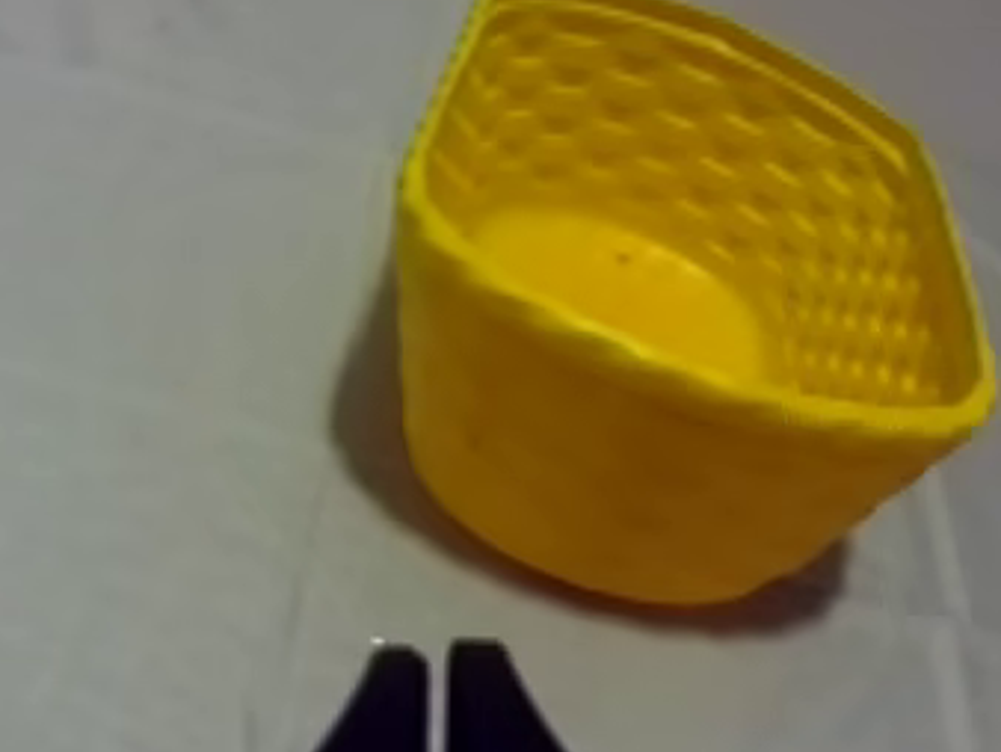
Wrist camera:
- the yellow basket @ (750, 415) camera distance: 27.1 centimetres
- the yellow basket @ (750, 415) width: 15.8 centimetres
